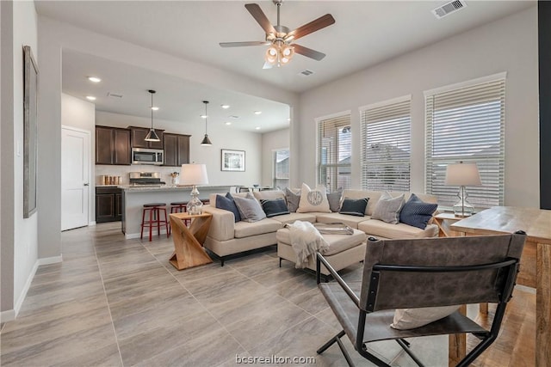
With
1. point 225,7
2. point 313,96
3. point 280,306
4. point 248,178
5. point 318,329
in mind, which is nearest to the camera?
point 318,329

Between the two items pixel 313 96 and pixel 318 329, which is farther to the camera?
pixel 313 96

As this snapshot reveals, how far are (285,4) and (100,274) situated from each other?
3882 millimetres

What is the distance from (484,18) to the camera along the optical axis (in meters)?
3.21

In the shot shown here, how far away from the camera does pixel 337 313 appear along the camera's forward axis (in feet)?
4.17

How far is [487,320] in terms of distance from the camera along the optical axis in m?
1.98

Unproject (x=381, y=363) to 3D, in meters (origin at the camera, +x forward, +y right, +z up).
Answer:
(1.03, 0.44, -0.75)

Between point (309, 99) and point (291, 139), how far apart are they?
103cm

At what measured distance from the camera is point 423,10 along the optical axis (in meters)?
3.05

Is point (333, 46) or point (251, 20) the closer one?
point (251, 20)

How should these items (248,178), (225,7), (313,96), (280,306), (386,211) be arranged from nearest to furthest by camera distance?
(280,306)
(225,7)
(386,211)
(313,96)
(248,178)

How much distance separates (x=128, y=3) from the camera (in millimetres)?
2910

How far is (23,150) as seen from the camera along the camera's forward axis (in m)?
2.40

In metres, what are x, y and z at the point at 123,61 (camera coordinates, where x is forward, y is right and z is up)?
(3.73, -2.29, 1.84)

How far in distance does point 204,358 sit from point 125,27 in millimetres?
4047

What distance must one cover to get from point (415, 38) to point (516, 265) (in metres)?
3.83

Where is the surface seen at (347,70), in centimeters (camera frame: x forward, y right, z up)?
(477, 138, 217)

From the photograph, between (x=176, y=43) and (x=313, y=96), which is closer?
(x=176, y=43)

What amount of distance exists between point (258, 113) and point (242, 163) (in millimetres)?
3055

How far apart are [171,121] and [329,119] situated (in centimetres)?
516

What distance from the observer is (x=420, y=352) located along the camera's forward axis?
165 cm

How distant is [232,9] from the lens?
2.99 meters

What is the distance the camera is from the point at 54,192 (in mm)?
3312
